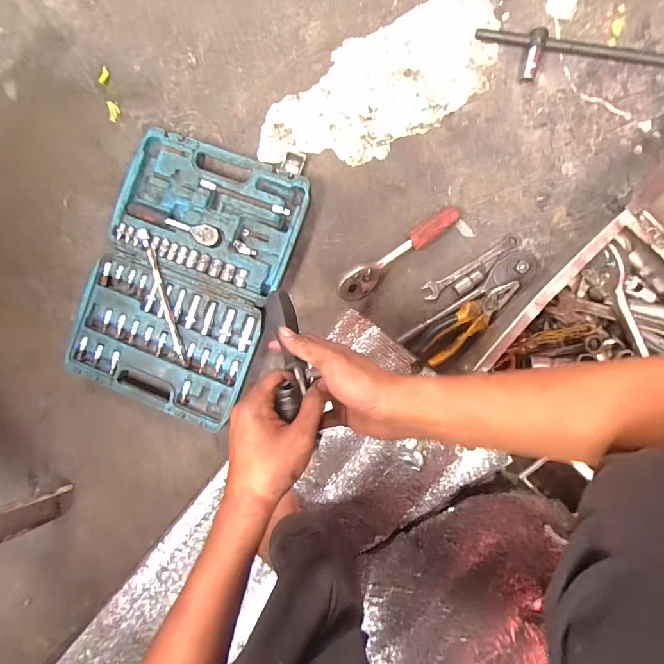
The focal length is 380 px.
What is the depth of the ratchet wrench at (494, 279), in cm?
51.7
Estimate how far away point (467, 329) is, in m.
0.498
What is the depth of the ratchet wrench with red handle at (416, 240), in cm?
52.9
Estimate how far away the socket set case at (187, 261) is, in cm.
58.0
